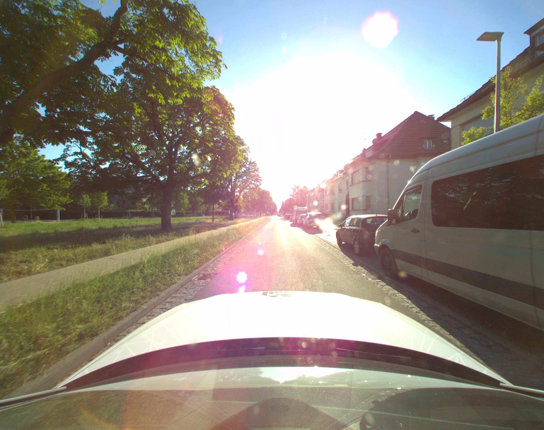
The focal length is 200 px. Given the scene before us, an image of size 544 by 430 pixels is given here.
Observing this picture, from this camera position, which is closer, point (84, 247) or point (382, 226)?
point (382, 226)

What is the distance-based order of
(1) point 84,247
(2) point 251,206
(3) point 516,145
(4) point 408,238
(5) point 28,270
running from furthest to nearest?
1. (2) point 251,206
2. (1) point 84,247
3. (5) point 28,270
4. (4) point 408,238
5. (3) point 516,145

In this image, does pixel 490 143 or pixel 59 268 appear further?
pixel 59 268

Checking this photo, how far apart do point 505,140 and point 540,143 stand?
15.4 inches

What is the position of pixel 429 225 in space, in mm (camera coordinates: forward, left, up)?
(3537, -2679, -205)

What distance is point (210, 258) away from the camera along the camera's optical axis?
6.77 metres

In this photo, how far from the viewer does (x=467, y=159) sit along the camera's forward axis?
9.57 feet

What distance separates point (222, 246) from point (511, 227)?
8.15m

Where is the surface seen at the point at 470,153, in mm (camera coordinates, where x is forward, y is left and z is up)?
(2897, -2770, 843)

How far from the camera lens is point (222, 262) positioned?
671 centimetres

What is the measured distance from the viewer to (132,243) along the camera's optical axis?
890 cm

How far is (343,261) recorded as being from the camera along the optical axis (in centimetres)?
664

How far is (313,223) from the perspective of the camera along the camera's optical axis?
781 inches

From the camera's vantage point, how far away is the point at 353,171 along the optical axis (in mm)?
24795

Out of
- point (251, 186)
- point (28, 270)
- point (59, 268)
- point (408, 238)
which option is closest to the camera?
point (408, 238)

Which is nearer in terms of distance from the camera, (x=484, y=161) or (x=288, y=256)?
(x=484, y=161)

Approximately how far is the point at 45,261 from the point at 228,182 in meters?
33.2

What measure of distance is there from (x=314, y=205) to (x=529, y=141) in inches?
2178

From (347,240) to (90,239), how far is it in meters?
11.7

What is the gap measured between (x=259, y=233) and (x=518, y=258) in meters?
14.6

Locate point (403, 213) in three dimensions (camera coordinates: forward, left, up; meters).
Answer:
(4.37, -2.73, 0.01)

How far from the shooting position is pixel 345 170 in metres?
26.3

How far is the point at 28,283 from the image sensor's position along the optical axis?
4.35m
